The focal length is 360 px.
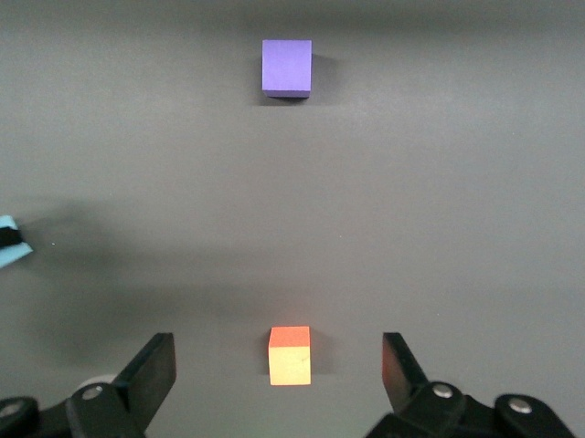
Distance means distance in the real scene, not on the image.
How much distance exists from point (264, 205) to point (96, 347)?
1.213 ft

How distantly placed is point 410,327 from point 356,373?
11.8cm

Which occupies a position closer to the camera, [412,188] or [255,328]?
[412,188]

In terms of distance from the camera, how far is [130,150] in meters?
0.517

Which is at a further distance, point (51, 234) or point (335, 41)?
point (51, 234)

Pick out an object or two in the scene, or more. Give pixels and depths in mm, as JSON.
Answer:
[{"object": "orange block", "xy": [290, 356], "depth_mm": 511}, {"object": "purple block", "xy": [286, 67], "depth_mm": 434}]

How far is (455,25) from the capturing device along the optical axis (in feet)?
1.552

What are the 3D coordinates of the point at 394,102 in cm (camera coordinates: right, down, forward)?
(14.0, -16.6, 49.4)

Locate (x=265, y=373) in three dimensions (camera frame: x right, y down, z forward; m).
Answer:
(-0.048, 0.253, 0.581)

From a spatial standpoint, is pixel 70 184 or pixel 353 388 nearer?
pixel 70 184

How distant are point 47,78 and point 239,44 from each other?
0.920ft

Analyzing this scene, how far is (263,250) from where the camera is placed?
0.541m

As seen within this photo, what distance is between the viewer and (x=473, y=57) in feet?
1.576

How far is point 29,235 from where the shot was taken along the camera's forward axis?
54.7cm

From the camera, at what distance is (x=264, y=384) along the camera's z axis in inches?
23.04

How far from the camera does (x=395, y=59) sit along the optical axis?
19.04 inches

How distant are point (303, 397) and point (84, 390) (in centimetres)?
54.2

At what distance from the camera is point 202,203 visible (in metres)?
0.529
